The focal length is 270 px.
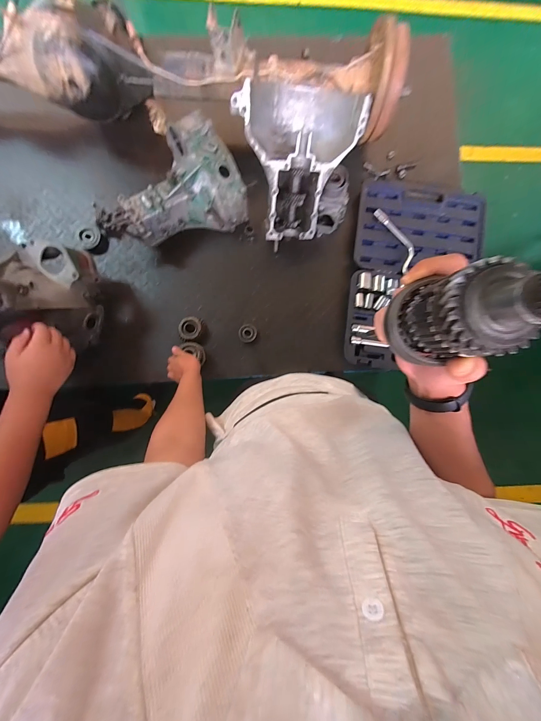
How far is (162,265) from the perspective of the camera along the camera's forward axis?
786 mm

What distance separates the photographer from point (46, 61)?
2.028 feet

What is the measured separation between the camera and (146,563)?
17.9cm

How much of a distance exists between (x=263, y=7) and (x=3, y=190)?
5.505 feet

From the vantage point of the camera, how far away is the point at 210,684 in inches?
5.11

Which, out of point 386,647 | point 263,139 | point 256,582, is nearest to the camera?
point 386,647

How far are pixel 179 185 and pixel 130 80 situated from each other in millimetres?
281

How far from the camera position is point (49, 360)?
18.52 inches

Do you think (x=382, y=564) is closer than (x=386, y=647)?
No

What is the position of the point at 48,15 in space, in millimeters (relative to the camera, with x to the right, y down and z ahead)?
(-473, -737, 573)

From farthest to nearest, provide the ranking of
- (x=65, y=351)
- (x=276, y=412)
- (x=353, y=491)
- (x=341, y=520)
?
(x=65, y=351), (x=276, y=412), (x=353, y=491), (x=341, y=520)

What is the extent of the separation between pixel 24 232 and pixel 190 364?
636 millimetres

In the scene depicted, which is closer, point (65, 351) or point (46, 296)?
point (65, 351)

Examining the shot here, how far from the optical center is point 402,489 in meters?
0.233

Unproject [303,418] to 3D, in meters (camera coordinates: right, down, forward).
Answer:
(0.040, 0.069, 0.321)

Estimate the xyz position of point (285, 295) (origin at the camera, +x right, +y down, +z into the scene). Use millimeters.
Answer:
(43, -190, 788)

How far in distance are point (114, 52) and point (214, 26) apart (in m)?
0.245

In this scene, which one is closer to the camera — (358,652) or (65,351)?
(358,652)

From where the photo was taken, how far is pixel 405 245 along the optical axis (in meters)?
0.775

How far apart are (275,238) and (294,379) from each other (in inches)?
16.25

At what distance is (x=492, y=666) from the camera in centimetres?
13.0

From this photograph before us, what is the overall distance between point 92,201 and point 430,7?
247.1 cm

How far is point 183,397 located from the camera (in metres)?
0.534
